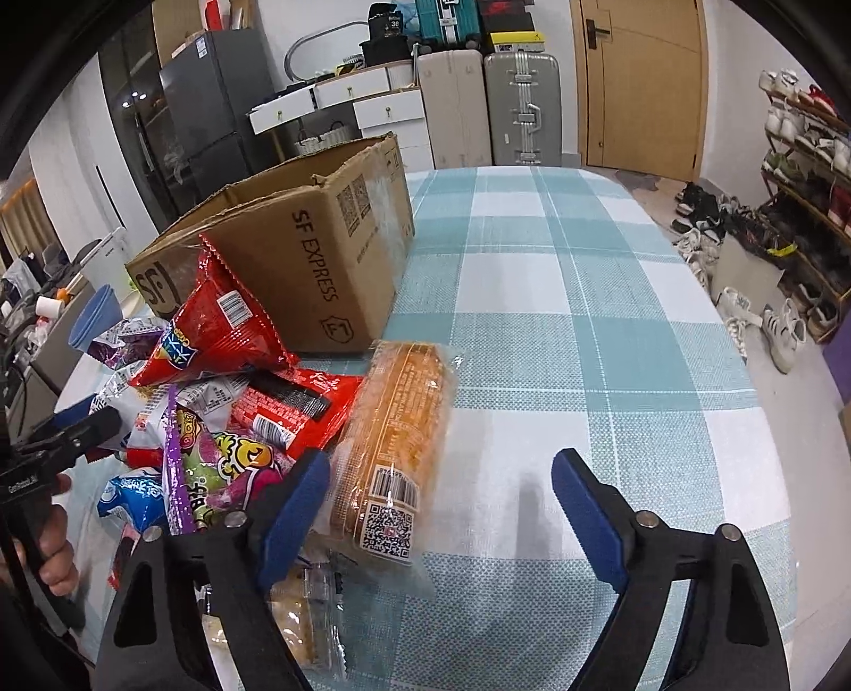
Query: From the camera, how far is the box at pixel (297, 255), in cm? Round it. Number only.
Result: 15
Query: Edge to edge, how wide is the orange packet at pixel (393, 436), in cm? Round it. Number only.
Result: 4
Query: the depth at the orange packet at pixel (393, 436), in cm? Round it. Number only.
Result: 13
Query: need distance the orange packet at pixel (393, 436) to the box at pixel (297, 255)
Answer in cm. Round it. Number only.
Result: 10
